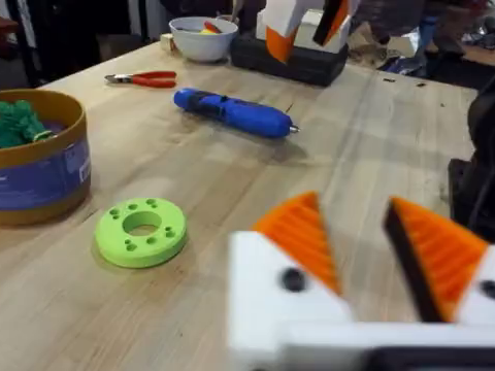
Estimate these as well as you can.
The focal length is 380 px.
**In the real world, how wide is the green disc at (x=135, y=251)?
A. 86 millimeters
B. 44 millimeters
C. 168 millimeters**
A. 86 millimeters

